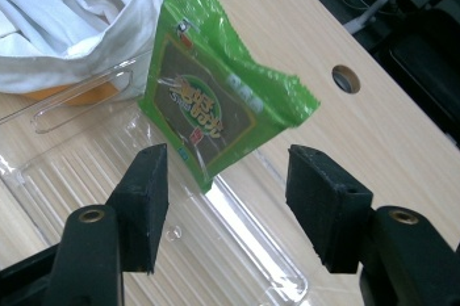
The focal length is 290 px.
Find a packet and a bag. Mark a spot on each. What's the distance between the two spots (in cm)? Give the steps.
Packet: pixel (220, 101), depth ≈ 19.1 cm
Bag: pixel (16, 41), depth ≈ 26.0 cm
Difference in the image plane ≈ 19.5 cm
Depth difference = 26.0 - 19.1 = 6.9 cm
Straight-line distance = sqrt(difference in the image plane^2 + depth difference^2) = sqrt(19.5^2 + 6.9^2) = 20.7 cm
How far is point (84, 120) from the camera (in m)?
0.277
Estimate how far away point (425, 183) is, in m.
0.380
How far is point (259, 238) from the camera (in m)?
0.285
